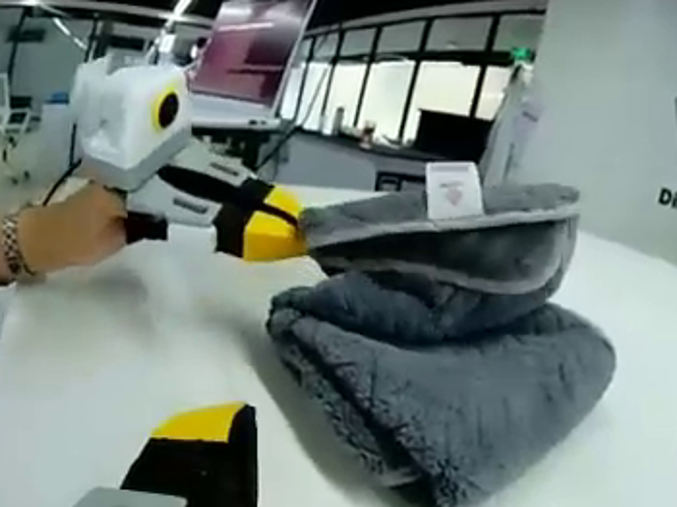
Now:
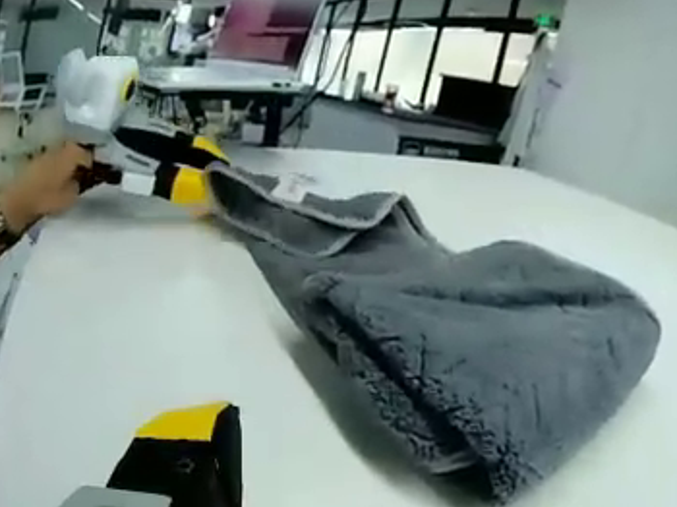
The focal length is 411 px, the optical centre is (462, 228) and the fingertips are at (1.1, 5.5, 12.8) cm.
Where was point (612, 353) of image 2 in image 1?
[562, 379]
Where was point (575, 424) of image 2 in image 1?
[519, 445]
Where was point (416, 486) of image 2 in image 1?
[368, 498]
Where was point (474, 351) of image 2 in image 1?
[422, 375]
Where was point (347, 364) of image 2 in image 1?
[308, 387]
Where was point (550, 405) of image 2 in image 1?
[493, 425]
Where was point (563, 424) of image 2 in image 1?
[507, 444]
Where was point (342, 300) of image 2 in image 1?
[304, 331]
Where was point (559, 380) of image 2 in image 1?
[503, 402]
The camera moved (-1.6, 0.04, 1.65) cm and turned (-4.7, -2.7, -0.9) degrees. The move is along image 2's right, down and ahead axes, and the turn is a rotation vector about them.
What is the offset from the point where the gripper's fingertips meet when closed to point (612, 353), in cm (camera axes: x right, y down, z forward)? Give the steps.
Match in image 1: (562, 379)
Lens distortion: too large to triangulate
Depth ≈ 20.5 cm
Right of the camera ≈ 8.1 cm
Down from the camera ≈ 6.7 cm
From the fingertips = (right, down, depth) - fingertips = (8.1, 6.7, 20.5) - (1.1, 5.5, 12.8) = (7.0, 1.2, 7.7) cm
Between the fingers? no
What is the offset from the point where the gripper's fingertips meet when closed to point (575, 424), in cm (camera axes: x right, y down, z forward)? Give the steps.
Match in image 1: (519, 445)
Lens distortion: too large to triangulate
Depth ≈ 15.9 cm
Right of the camera ≈ 4.9 cm
Down from the camera ≈ 8.5 cm
From the fingertips = (right, down, depth) - fingertips = (4.9, 8.5, 15.9) - (1.1, 5.5, 12.8) = (3.8, 3.0, 3.1) cm
Between the fingers? no
